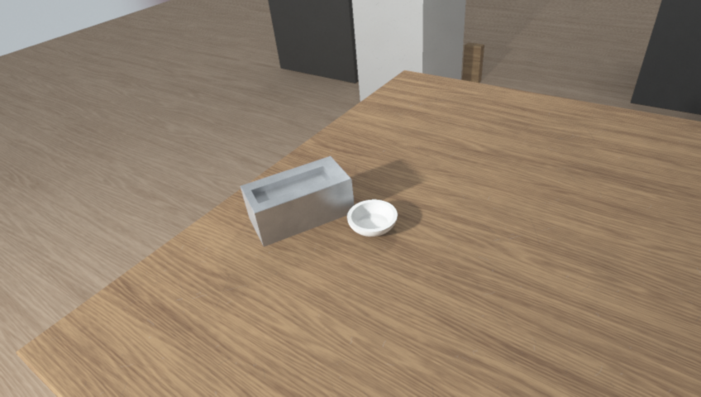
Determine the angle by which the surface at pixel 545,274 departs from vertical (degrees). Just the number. 90
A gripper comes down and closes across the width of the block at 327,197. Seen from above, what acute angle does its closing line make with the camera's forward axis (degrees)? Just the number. 26
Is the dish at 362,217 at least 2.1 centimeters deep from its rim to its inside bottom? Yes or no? no
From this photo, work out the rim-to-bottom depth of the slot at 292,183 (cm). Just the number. 0.7
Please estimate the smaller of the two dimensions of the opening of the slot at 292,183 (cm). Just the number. 2.6
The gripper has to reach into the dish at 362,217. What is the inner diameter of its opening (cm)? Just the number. 4.3
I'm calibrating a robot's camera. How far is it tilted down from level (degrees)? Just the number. 37
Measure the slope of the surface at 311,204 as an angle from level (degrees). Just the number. 90
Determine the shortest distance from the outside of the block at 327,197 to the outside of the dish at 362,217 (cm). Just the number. 0.5
